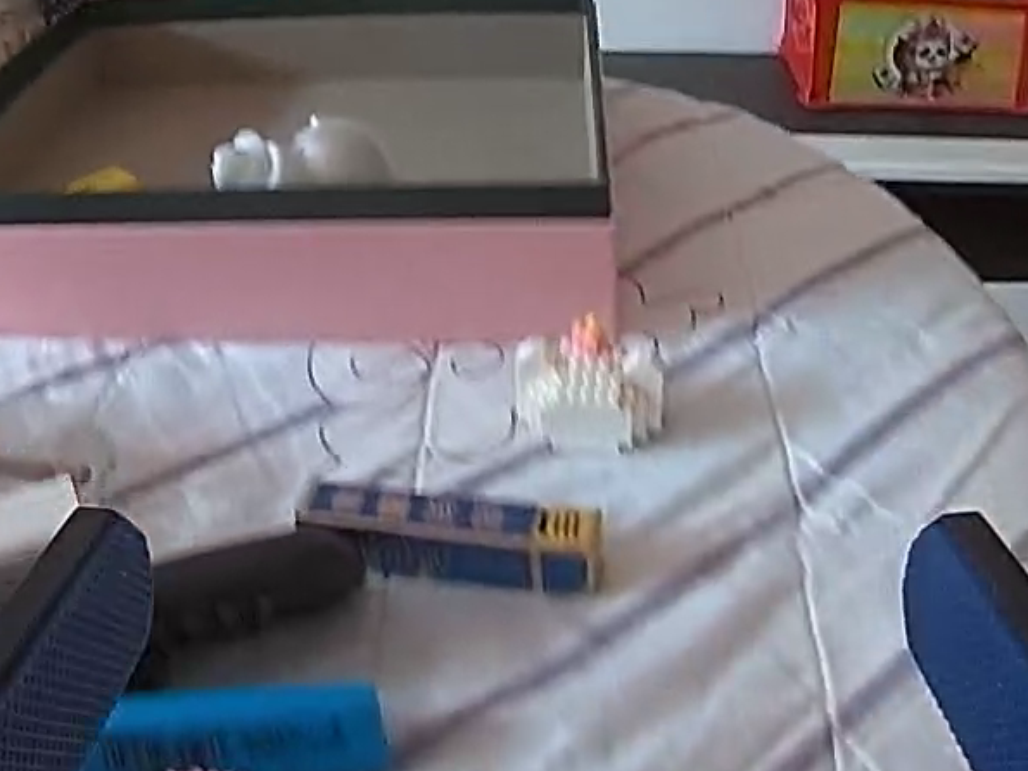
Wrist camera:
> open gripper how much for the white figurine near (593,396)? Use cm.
4.3 centimetres.
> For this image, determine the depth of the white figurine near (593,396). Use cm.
30.4 centimetres.
